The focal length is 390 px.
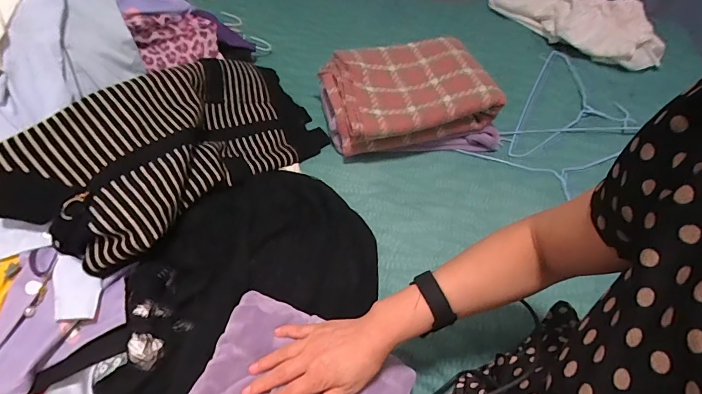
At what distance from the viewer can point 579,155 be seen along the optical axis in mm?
783

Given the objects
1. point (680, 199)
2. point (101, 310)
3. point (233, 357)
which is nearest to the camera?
point (680, 199)

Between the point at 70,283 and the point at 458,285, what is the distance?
0.526m

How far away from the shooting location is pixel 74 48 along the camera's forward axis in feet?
2.078

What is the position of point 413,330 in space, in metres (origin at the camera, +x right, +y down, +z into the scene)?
(0.068, 0.146, 0.425)

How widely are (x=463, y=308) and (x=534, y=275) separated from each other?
8.4 centimetres

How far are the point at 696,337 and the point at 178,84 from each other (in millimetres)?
762

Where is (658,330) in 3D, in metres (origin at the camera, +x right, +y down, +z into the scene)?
(0.170, 0.074, 0.215)

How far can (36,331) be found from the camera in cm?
51.9

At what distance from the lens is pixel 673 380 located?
0.202 m

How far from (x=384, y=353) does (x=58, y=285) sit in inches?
18.22

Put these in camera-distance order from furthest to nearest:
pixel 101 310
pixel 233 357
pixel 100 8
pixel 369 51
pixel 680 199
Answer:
1. pixel 369 51
2. pixel 100 8
3. pixel 101 310
4. pixel 233 357
5. pixel 680 199

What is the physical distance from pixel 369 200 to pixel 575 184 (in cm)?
39.6

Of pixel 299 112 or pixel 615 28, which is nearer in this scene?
pixel 299 112

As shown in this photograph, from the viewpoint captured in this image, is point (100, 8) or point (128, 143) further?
point (100, 8)

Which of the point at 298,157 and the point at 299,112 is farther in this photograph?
the point at 299,112

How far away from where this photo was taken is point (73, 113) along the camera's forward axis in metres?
0.609

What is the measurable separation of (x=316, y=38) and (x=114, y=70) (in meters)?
0.641

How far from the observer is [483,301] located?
431 millimetres

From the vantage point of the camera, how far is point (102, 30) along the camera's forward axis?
0.667 meters

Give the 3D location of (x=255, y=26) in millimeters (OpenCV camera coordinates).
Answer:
(-285, -511, 1164)

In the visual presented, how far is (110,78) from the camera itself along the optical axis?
0.675m

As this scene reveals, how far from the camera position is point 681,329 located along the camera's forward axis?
0.668 feet
